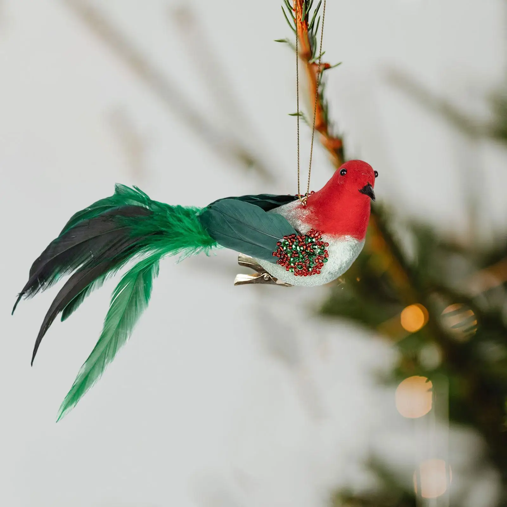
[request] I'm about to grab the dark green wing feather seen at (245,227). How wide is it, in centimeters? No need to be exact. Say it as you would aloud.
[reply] two centimetres
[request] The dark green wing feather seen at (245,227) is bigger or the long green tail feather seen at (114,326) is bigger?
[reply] the long green tail feather
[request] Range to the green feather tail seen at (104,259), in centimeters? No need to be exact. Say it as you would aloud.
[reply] thirty-six centimetres
